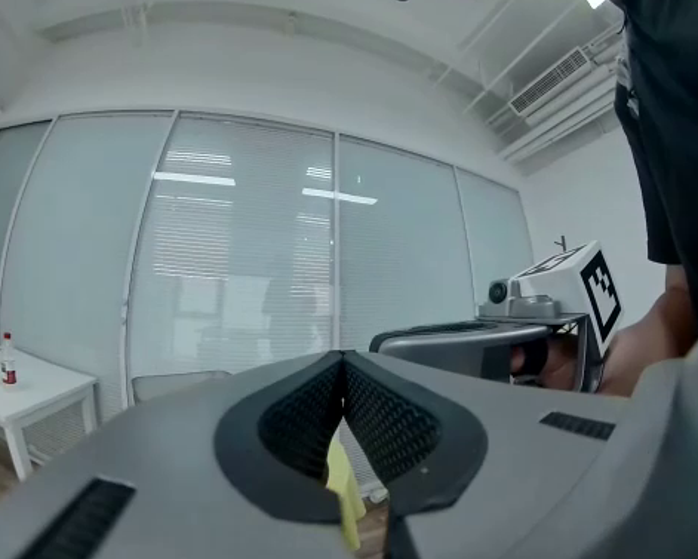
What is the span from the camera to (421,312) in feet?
4.701

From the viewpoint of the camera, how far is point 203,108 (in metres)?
1.007

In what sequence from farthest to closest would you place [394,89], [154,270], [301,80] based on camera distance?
1. [394,89]
2. [301,80]
3. [154,270]

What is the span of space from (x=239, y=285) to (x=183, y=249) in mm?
354

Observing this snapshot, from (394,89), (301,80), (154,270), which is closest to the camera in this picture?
(154,270)

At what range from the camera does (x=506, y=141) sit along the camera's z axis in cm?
214.4

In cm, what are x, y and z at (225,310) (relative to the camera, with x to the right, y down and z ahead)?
(-61.5, 17.1, 104.7)

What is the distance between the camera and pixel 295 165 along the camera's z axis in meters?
1.236

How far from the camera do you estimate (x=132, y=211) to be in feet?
2.835

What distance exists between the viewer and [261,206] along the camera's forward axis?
3.763ft

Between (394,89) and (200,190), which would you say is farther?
(394,89)

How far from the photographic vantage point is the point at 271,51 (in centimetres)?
121.8

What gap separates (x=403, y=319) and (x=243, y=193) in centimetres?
121.2

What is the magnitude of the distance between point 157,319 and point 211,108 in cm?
130.3

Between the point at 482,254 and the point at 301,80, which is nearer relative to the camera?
the point at 301,80

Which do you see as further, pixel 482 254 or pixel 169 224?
pixel 482 254

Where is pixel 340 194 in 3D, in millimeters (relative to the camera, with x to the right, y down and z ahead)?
(-54, -523, 1314)

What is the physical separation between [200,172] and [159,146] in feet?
1.143

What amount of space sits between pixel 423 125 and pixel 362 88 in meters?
0.636

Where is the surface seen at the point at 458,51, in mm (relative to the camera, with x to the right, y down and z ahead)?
(1066, -2057, 1309)

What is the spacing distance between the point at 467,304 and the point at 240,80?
2366 mm

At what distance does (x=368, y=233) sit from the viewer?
1.354 metres

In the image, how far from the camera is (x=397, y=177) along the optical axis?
4.868 feet
